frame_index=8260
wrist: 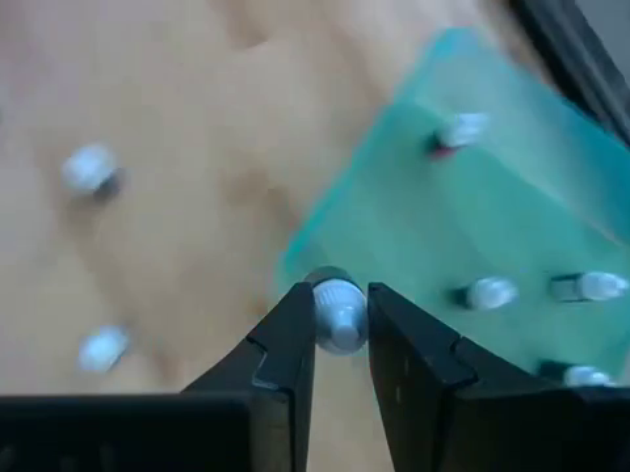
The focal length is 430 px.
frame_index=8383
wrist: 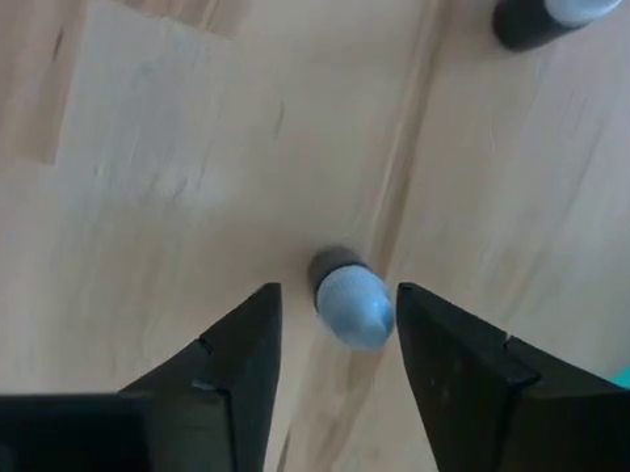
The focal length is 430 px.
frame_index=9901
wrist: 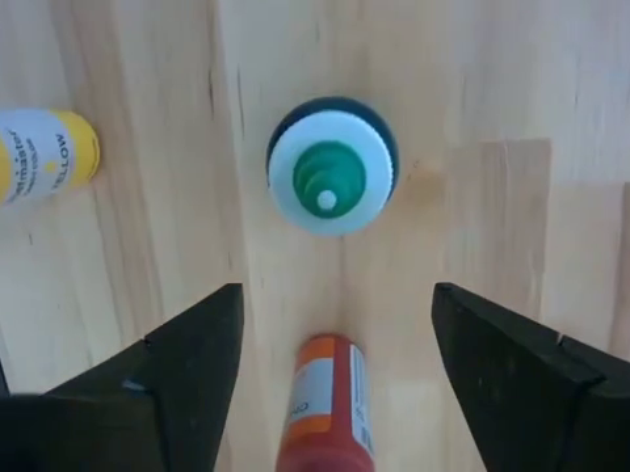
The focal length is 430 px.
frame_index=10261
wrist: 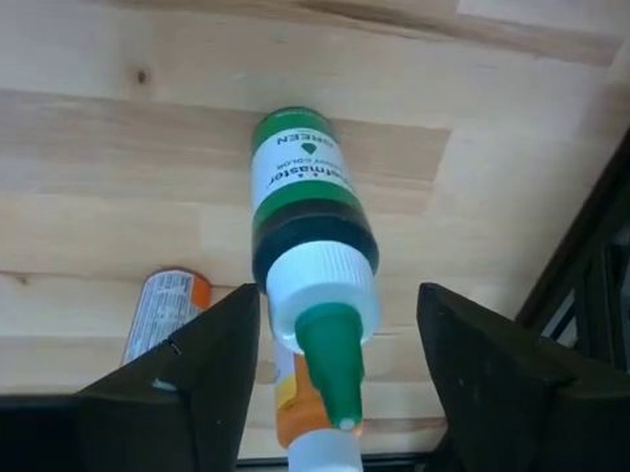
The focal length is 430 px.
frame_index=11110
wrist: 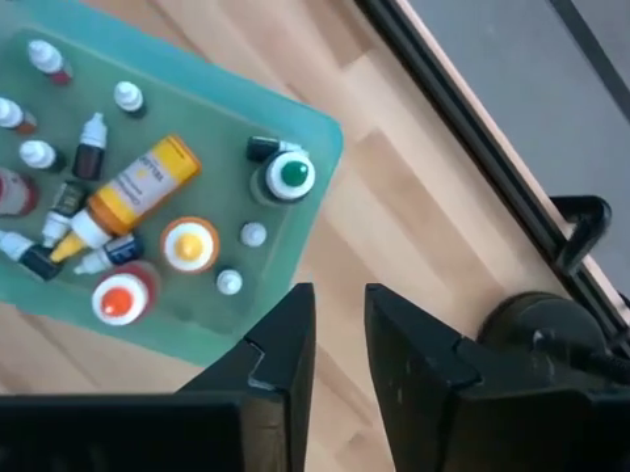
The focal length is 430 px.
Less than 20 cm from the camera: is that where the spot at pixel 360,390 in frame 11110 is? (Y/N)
N
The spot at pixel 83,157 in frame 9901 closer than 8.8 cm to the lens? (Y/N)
N
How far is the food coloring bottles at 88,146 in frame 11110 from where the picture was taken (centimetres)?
29.5 cm, roughly.
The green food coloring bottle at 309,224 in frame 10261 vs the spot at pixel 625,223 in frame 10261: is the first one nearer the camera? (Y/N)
Y
